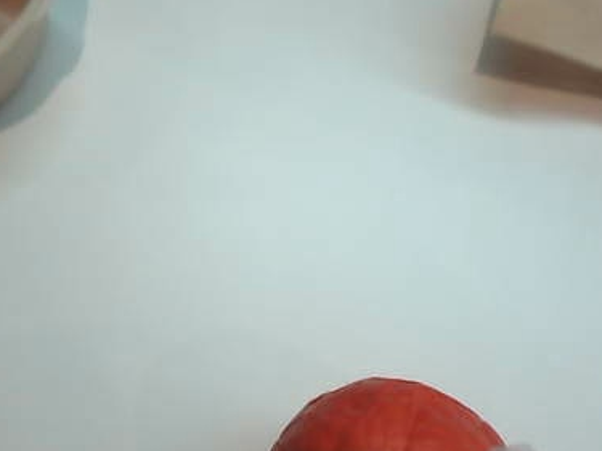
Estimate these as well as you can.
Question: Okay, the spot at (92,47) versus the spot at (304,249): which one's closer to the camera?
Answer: The nearer one is the spot at (304,249).

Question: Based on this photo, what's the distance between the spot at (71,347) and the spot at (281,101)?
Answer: Approximately 13.8 cm.

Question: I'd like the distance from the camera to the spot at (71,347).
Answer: Close to 27.0 cm.

